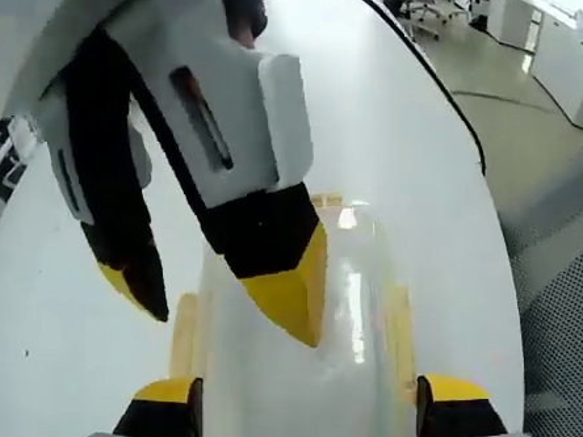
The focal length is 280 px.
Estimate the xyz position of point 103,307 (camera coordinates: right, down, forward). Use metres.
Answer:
(-0.210, 0.088, 0.242)

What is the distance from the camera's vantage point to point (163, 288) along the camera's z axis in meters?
0.13

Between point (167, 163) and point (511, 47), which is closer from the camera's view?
point (167, 163)

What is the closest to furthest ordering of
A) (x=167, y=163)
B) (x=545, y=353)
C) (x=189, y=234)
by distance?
(x=545, y=353), (x=189, y=234), (x=167, y=163)

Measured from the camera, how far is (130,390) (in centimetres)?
18.7

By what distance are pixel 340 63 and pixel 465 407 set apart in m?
0.46

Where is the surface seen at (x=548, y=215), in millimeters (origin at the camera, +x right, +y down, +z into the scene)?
(214, -10, 160)

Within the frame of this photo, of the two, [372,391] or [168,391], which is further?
[372,391]

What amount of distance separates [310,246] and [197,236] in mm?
205

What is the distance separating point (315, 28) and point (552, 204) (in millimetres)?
596

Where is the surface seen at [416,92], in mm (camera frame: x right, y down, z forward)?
(163, -177, 324)

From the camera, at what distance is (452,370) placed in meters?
0.15

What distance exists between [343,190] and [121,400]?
0.29 m

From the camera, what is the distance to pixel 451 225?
0.690 ft

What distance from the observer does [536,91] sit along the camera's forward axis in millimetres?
1546

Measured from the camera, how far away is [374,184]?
249 mm

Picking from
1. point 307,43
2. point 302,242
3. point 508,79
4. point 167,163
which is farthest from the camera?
point 508,79

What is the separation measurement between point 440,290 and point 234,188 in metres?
0.18

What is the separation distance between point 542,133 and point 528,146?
298 mm

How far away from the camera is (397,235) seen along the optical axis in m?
0.22

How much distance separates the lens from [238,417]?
0.16m

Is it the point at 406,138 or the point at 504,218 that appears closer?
the point at 504,218

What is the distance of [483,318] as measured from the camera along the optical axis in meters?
0.16
